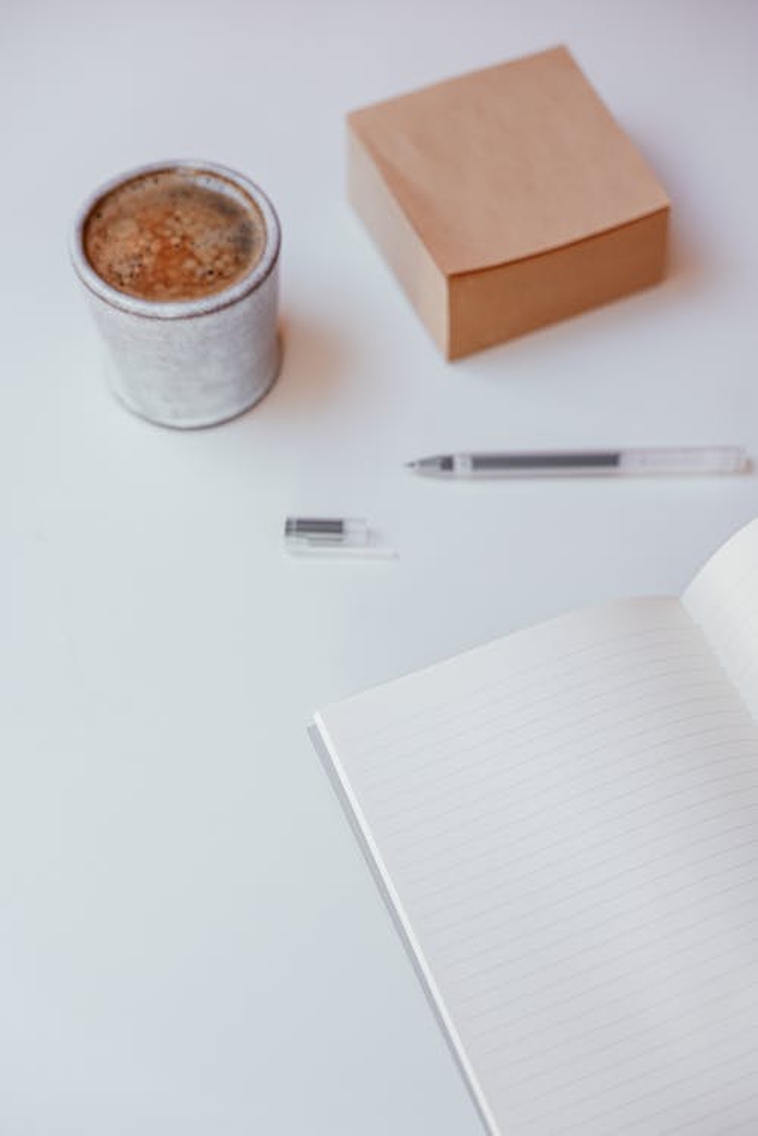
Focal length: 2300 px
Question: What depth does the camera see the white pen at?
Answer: ~92.8 cm.

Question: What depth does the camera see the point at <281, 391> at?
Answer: ~95.2 cm.

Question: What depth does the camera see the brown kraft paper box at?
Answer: ~94.5 cm.

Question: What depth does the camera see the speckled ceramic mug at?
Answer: ~87.6 cm.

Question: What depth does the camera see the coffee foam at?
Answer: ~90.2 cm.

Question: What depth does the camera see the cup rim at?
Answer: ~86.7 cm.

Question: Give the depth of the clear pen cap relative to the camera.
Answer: ~91.2 cm.

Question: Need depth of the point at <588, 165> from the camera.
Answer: ~95.6 cm.

